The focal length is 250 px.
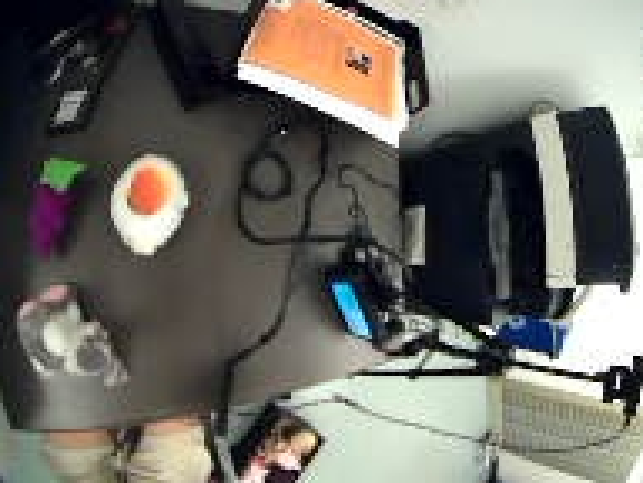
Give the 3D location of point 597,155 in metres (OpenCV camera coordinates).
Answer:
(0.659, -0.257, 0.377)

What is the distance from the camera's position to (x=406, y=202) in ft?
3.17

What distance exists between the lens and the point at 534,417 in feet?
4.37

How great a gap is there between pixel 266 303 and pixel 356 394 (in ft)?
3.84

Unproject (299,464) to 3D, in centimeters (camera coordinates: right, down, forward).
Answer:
(-15.8, 100.6, 90.2)

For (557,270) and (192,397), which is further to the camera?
(557,270)

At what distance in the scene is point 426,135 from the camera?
91.8 cm

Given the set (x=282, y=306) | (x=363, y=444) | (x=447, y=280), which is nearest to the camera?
(x=282, y=306)

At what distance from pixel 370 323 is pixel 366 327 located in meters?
0.01

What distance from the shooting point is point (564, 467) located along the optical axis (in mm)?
971

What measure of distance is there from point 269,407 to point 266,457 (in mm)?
242

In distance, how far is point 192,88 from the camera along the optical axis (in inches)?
13.85

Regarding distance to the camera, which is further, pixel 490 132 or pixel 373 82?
pixel 490 132

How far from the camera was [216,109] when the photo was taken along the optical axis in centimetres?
40.3

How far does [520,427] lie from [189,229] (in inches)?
110.26

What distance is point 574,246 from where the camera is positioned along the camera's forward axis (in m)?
0.43

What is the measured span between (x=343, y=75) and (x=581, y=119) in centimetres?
63.2

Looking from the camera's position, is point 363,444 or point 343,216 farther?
point 363,444

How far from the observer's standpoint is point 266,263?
41.8cm

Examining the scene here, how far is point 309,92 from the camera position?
0.36m

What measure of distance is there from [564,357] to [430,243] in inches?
66.02

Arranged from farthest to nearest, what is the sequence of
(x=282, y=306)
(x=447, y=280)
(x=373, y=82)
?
1. (x=447, y=280)
2. (x=373, y=82)
3. (x=282, y=306)

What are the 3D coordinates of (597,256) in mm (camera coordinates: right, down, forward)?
(643, 7, 371)
